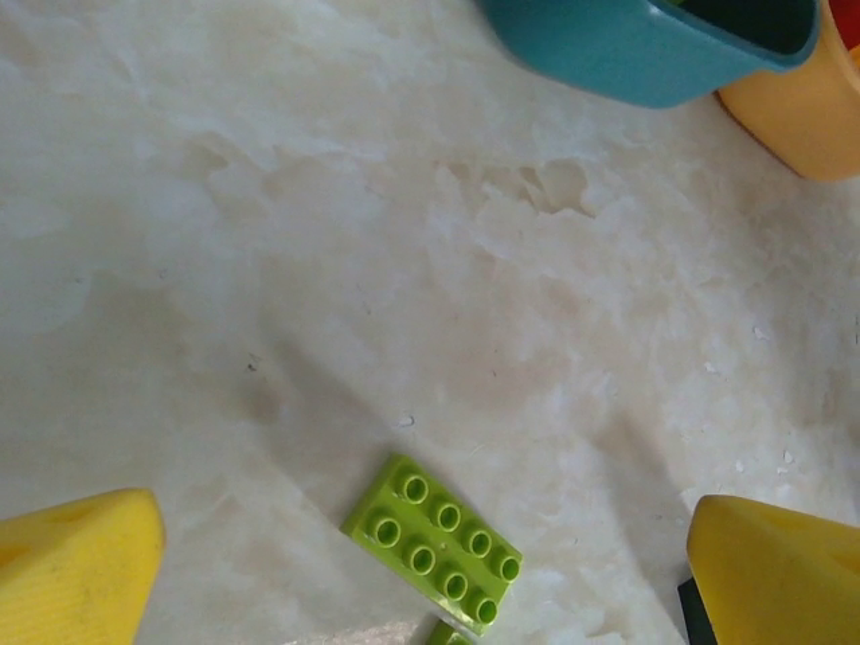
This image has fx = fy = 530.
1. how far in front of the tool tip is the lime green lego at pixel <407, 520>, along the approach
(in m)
0.058 metres
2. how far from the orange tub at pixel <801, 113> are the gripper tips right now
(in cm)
31.9 centimetres
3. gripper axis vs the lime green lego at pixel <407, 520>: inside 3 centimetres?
no
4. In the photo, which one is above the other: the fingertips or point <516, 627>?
the fingertips
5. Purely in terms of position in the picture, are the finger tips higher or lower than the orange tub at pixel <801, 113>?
lower
